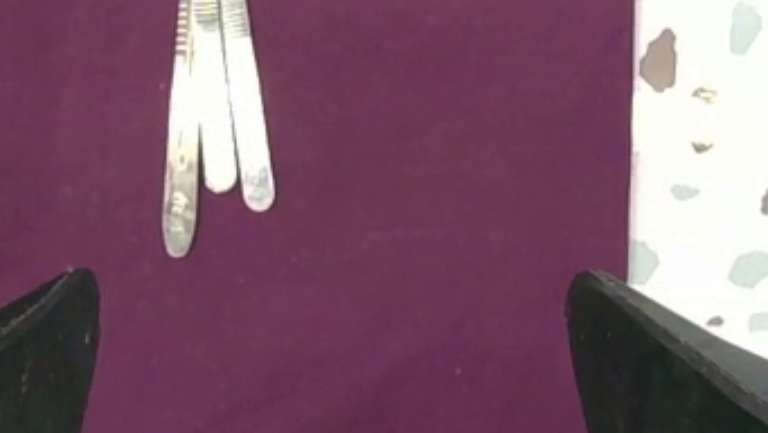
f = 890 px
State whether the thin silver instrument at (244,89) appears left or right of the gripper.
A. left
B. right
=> A
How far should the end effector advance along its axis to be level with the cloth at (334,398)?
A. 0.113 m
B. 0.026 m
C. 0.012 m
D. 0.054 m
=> D
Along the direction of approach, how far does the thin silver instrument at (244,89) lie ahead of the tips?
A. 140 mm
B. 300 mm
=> A
